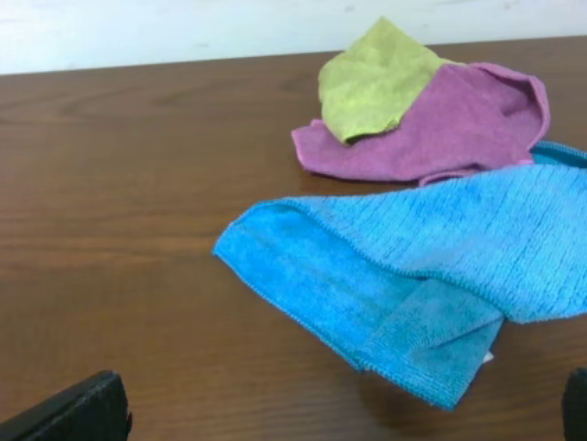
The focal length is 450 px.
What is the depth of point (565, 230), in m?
0.299
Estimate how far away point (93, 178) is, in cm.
39.0
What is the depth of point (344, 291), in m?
0.288
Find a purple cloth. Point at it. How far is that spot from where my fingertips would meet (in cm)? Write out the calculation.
Where the fingertips would meet: at (337, 405), depth ~ 9.5 cm
Purple cloth: at (470, 130), depth ~ 33.8 cm
Ahead = object depth - fingertip depth = 33.8 - 9.5 = 24.3 cm
Right of the fingertips ~ 10.0 cm
Down from the fingertips ~ -11.7 cm
Total distance = sqrt(ahead**2 + right**2 + down**2) = sqrt(24.3**2 + 10.0**2 + (-11.7)**2) = 28.8 cm
